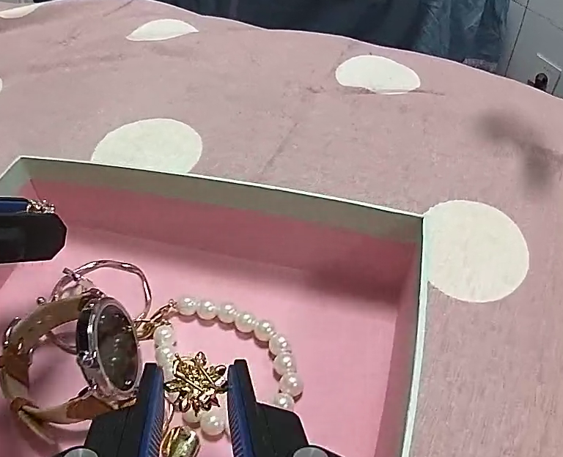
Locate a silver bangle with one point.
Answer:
(100, 278)

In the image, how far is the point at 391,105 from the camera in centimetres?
31.0

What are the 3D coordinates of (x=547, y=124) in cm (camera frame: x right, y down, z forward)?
(21.2, -8.3, 30.3)

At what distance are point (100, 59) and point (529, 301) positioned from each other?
0.36 m

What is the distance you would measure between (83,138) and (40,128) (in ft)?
0.13

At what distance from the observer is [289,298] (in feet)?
0.66

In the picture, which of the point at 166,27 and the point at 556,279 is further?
the point at 166,27

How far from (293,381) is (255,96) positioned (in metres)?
0.21

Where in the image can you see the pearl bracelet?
(243, 333)

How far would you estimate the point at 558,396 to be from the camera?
16.4 centimetres

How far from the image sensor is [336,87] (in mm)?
325

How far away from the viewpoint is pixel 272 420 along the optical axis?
0.301 ft

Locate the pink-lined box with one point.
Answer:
(411,322)

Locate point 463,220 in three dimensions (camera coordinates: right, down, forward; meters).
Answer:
(0.102, -0.006, 0.237)

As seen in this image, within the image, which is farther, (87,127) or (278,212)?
(87,127)

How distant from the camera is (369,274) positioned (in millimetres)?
201

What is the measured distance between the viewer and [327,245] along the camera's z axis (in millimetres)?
196

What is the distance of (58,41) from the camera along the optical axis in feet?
1.22

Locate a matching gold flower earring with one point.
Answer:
(195,384)

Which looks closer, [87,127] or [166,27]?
[87,127]

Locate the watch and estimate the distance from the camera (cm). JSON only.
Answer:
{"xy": [111, 344], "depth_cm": 15.3}

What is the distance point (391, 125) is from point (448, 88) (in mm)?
85
